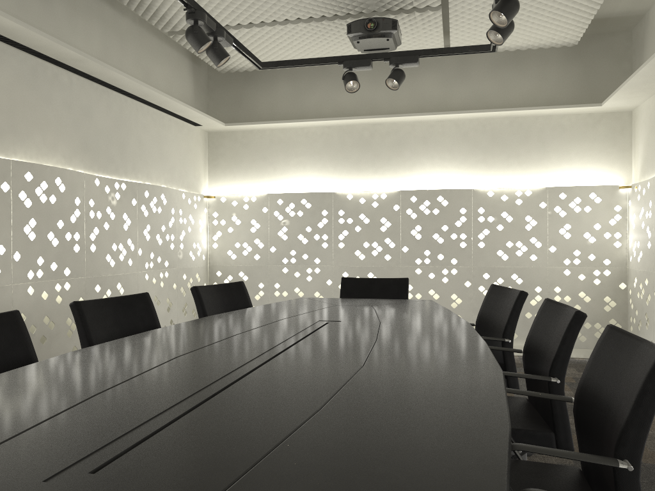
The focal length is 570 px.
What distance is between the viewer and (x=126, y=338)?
1890 millimetres

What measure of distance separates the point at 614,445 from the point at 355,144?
418 cm

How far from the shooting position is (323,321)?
2.29 metres

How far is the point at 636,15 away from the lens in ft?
14.0

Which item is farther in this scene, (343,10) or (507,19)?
(343,10)

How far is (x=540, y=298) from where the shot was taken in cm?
476

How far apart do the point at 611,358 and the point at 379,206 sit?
359 cm

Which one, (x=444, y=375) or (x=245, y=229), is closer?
(x=444, y=375)

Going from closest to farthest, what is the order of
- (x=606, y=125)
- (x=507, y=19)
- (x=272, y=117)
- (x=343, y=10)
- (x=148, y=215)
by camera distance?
(x=507, y=19), (x=343, y=10), (x=148, y=215), (x=606, y=125), (x=272, y=117)

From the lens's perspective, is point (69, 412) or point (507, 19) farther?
point (507, 19)

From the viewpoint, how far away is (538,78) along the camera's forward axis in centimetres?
475

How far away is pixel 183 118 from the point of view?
4817 mm

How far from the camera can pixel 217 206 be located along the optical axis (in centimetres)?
526

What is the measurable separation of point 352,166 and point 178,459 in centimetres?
441

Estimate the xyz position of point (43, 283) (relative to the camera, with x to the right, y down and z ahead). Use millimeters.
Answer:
(-1605, 215, 3209)

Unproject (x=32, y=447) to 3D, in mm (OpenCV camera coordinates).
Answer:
(-462, 317, 889)

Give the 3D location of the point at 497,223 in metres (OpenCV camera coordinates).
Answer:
(1.41, -0.18, 4.70)

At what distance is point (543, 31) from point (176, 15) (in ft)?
8.54

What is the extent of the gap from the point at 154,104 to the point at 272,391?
360 centimetres

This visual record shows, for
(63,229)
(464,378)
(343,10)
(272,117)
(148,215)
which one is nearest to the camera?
(464,378)

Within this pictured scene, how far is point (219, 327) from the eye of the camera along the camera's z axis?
2120 millimetres

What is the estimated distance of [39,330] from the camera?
3153 mm

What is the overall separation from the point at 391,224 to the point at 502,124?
126 cm
